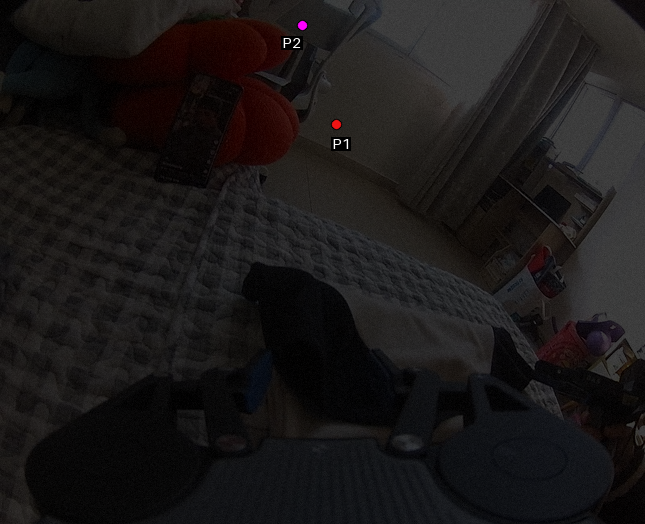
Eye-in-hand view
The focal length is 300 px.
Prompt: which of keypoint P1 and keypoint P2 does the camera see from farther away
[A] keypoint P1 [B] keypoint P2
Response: A

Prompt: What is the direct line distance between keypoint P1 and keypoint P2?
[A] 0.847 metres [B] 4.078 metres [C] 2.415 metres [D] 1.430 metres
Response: D

